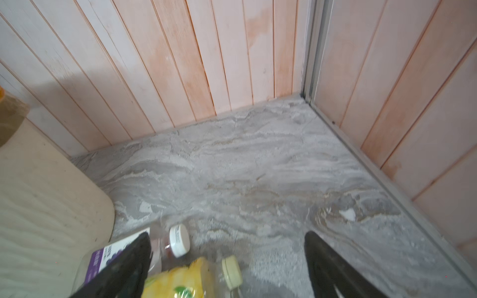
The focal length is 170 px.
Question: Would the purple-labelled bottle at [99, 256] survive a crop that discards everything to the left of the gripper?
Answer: No.

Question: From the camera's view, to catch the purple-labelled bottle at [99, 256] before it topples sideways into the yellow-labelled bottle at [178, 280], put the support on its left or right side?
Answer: Right.

